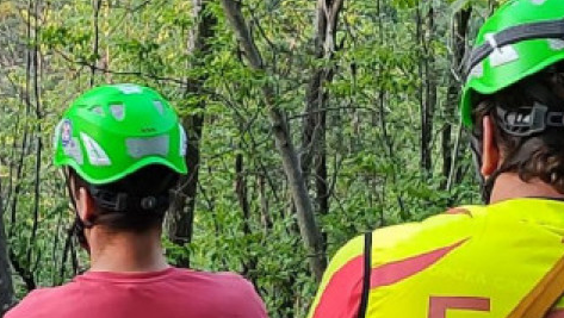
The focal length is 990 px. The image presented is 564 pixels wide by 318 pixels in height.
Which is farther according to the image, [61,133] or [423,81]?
[423,81]

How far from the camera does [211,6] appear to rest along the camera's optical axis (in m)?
9.69

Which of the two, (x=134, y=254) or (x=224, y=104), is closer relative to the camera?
(x=134, y=254)

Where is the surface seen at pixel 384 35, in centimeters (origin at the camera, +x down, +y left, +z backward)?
(-160, -132, -1292)

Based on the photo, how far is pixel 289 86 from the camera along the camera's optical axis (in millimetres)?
12078

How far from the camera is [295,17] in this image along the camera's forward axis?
14.0 metres

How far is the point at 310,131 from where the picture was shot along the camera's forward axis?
13.1 metres

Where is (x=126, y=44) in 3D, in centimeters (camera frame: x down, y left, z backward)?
(-123, 167, -1058)

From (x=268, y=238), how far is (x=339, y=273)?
30.9 feet

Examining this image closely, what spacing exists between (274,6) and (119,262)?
38.9ft

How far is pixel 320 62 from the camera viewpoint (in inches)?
438

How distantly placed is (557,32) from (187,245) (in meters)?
9.39

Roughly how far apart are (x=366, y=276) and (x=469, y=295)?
0.19m

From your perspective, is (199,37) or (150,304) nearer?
(150,304)

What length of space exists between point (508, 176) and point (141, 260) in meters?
1.09

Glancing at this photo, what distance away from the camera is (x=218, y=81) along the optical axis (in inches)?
394

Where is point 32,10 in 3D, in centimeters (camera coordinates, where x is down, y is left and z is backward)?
(-195, 326, -1282)

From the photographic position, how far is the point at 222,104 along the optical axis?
33.8 feet

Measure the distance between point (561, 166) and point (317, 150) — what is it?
1125 centimetres

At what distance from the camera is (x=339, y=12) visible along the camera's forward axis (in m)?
13.0

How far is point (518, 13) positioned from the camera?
199cm

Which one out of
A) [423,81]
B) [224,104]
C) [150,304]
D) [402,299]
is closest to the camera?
[402,299]

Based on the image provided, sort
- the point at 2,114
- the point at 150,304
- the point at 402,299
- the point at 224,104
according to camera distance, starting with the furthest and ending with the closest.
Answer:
1. the point at 2,114
2. the point at 224,104
3. the point at 150,304
4. the point at 402,299
